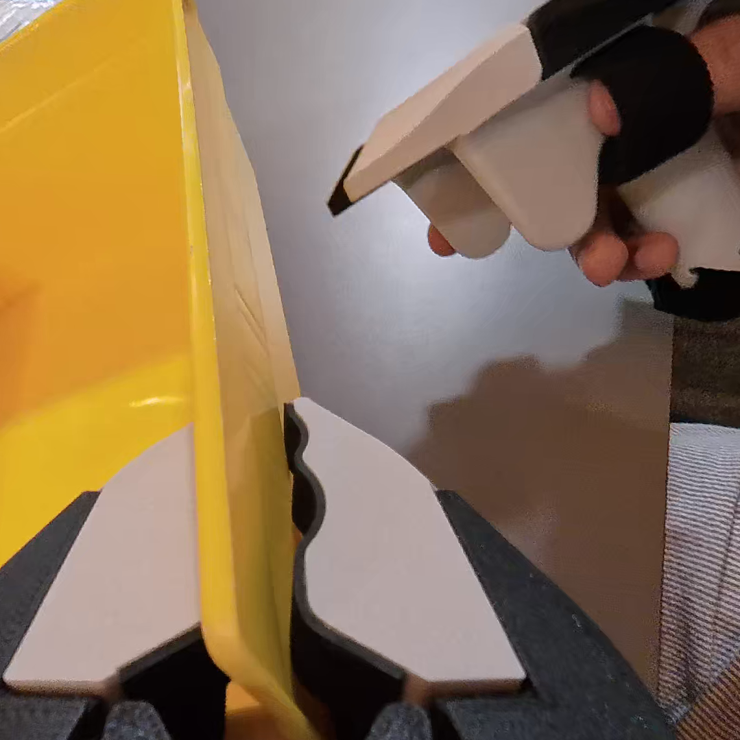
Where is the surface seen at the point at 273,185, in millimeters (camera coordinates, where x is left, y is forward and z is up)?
(67, 343, 115)

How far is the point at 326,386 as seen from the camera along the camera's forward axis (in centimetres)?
24.9

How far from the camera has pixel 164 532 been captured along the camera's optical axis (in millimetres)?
78

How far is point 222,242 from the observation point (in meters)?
0.13

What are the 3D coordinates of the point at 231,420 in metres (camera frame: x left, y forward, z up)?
(0.026, 0.092, -0.009)

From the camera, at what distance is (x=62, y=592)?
0.07 m

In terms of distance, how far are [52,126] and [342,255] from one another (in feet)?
0.51

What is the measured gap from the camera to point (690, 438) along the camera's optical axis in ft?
1.09

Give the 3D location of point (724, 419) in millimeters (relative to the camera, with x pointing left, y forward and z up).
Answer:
(-601, 1051, -100)

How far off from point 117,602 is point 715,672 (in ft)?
0.90

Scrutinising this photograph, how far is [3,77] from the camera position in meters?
0.23

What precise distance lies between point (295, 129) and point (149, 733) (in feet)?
1.26

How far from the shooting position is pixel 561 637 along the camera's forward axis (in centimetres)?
7.0

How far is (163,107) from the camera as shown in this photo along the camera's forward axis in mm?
251

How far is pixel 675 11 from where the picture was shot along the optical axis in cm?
17.1
